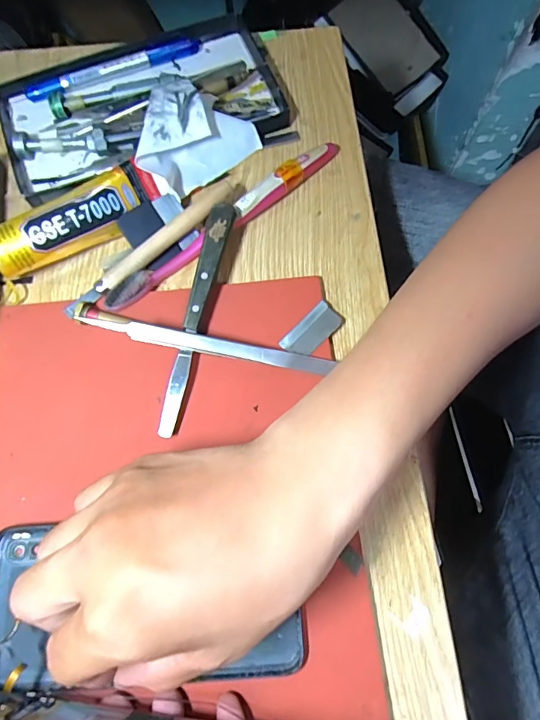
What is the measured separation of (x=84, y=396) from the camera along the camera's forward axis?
0.264 m

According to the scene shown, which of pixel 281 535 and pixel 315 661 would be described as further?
pixel 315 661

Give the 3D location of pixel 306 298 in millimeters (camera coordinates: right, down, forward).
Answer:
(23, -39, 280)

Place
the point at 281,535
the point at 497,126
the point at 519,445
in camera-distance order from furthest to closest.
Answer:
the point at 497,126, the point at 519,445, the point at 281,535

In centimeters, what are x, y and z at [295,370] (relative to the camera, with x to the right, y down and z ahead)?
(1.5, 0.6, 25.9)

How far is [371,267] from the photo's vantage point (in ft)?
0.955

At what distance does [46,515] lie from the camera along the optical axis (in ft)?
0.777

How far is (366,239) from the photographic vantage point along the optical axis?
298 millimetres

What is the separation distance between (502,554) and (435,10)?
73.3cm

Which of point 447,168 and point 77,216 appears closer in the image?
point 77,216

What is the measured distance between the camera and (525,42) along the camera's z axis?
494 millimetres

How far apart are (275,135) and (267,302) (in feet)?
0.444

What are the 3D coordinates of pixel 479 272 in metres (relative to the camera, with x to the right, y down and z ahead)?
(0.102, -0.043, 0.217)

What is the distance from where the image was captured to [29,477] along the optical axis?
245mm

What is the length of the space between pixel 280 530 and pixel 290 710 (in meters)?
0.112

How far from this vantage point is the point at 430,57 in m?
0.638

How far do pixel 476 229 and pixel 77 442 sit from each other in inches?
9.76

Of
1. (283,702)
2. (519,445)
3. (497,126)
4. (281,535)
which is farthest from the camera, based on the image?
(497,126)

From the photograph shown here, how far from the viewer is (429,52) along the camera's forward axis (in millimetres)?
636

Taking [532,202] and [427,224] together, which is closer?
[532,202]

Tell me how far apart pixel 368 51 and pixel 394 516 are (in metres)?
0.665

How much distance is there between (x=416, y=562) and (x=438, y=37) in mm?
733

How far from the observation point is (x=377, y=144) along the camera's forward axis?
0.700 metres
